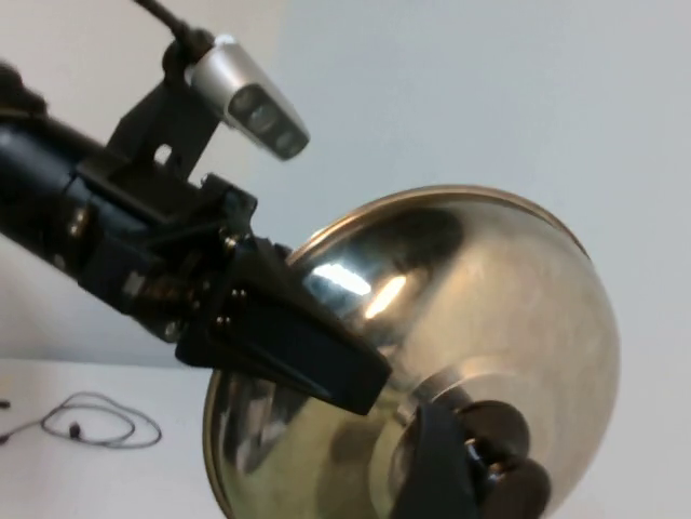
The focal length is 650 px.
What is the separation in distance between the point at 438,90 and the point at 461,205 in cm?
50.8

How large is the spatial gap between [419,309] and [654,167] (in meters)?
0.41

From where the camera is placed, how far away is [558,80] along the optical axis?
645mm

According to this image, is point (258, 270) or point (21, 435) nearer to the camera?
point (258, 270)

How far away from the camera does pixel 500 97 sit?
0.69m

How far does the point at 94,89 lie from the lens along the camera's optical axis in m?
0.91

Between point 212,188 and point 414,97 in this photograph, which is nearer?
point 212,188

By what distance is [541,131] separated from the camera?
0.66 meters

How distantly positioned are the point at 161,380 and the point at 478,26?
68.8cm

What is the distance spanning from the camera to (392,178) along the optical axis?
2.596ft

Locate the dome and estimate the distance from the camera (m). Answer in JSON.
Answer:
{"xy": [487, 315], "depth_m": 0.271}

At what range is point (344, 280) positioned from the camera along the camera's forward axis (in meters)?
0.26

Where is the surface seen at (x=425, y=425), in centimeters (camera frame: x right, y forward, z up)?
(1.3, 10.5, -2.4)

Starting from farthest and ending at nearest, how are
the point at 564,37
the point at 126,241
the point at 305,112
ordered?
1. the point at 305,112
2. the point at 564,37
3. the point at 126,241

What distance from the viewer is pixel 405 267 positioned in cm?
26.4

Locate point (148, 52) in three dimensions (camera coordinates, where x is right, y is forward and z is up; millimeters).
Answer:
(-267, 907, 304)

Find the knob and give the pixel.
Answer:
(502,439)

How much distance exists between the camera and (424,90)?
0.76 m

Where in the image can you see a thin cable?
[92,422]

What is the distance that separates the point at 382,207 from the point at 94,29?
76.9 cm
